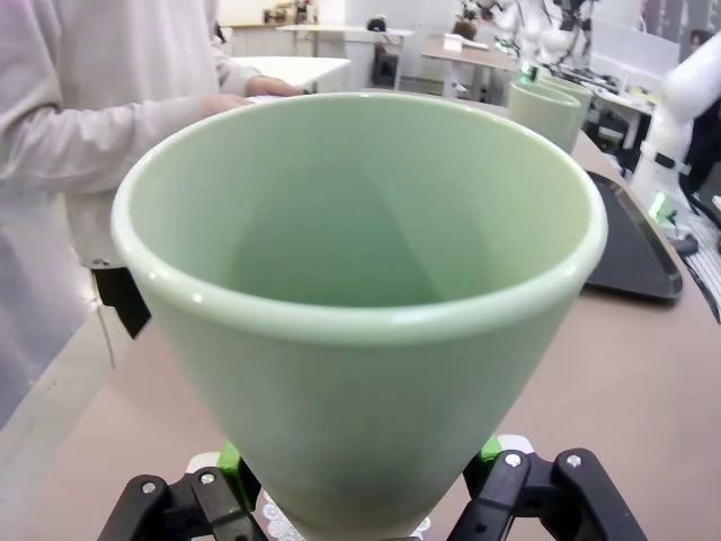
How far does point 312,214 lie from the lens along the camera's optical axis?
11.2 centimetres

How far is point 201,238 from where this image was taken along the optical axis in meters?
0.091

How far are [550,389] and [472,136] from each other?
0.853ft

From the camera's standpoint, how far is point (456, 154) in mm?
97

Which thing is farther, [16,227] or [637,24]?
[637,24]

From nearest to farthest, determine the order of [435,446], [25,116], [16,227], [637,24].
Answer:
[435,446]
[25,116]
[16,227]
[637,24]

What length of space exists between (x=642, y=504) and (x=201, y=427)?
1.031 ft

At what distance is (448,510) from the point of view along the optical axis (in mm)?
214

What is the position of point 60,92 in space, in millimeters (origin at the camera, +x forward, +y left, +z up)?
(357, 351, 215)

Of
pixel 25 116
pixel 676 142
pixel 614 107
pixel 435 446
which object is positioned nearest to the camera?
pixel 435 446

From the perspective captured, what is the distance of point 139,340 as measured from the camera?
11.93 inches

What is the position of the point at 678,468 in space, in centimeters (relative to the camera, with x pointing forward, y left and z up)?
(22.0, -24.9, -15.0)

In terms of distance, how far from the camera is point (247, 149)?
0.094 metres

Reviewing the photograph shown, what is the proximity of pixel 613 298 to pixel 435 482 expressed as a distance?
0.387 metres

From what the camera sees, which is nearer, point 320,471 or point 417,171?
point 320,471

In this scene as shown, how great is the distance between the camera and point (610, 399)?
0.277 m

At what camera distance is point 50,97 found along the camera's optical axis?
0.337 m

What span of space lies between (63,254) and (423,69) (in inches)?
184.83

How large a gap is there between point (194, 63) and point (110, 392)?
0.460m

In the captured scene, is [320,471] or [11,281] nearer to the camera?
[320,471]

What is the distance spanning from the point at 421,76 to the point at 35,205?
4759 mm

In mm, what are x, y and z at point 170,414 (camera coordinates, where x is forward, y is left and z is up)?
(254, 131, -97)

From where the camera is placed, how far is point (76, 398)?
120.8 cm
